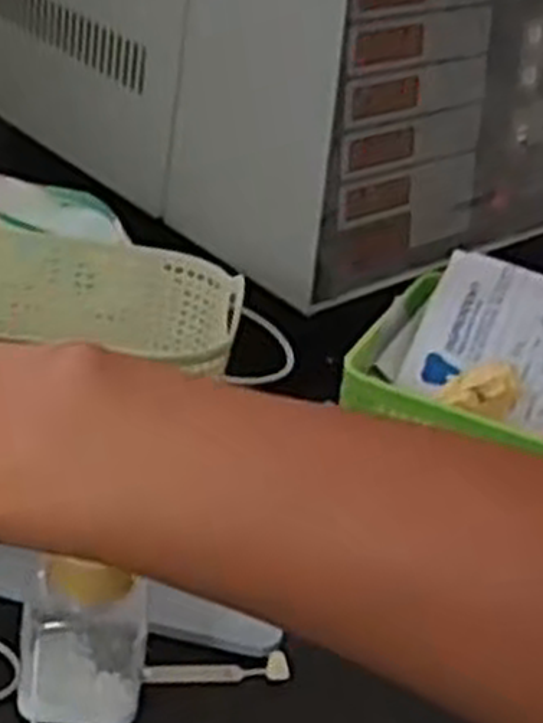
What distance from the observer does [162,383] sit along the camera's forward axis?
0.961 feet

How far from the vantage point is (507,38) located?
69.0cm

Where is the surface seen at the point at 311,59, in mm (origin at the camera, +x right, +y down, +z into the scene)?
(20, -153, 583)

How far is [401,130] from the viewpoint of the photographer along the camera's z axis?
2.139 feet

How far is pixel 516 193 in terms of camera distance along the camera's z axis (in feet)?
2.448

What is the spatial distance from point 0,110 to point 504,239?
0.364 meters

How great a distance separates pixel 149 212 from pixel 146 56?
9.6 centimetres

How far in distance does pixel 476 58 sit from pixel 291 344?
0.644 feet

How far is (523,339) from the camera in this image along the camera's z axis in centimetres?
59.4

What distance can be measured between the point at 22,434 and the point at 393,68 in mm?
403

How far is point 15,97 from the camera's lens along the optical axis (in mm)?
790

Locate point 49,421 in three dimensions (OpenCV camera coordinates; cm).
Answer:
(-5.8, 1.6, 29.2)

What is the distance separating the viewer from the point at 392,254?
0.685 metres

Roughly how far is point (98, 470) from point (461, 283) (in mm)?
339

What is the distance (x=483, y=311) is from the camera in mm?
593

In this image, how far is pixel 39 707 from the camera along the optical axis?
1.252 feet

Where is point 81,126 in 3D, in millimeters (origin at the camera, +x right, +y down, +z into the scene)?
(-127, -157, 748)
